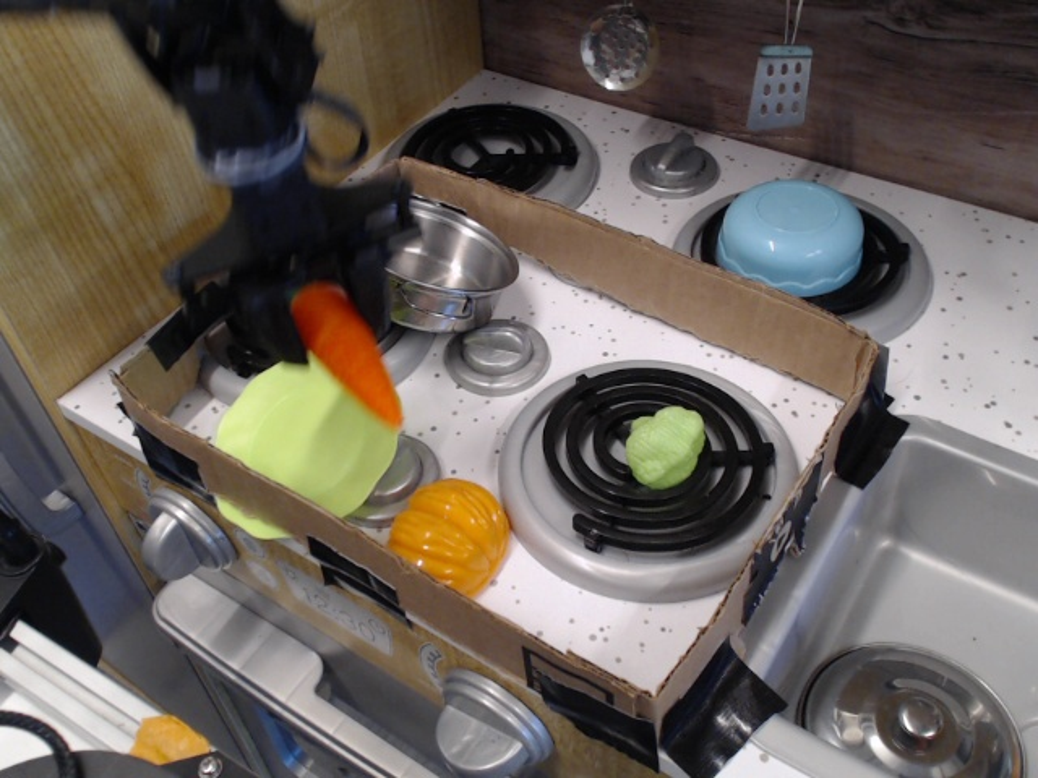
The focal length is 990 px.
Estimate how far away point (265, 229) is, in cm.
36.6
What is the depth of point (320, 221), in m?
0.37
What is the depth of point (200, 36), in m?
0.33
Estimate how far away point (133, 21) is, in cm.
30.6
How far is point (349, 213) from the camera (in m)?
0.39
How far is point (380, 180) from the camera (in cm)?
39.6
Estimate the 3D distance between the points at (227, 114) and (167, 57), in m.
0.03
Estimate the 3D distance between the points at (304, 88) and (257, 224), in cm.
5.4
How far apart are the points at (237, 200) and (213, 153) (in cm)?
1.9
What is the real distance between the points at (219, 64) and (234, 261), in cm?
8.2
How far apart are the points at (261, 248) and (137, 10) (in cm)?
11.1
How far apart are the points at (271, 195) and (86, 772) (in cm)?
19.7
